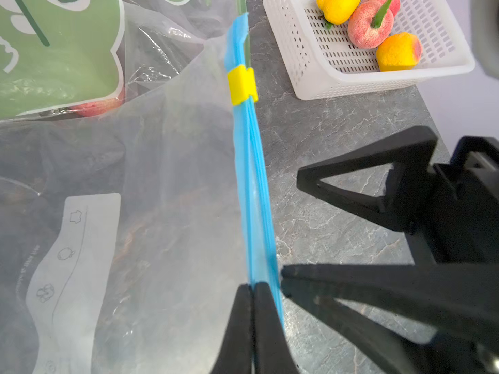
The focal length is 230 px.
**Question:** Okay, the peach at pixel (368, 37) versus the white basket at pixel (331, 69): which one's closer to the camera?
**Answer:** white basket

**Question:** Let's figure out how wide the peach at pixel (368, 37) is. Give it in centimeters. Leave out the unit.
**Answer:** 7.4

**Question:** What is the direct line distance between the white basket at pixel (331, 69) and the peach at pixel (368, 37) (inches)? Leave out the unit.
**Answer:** 8.7

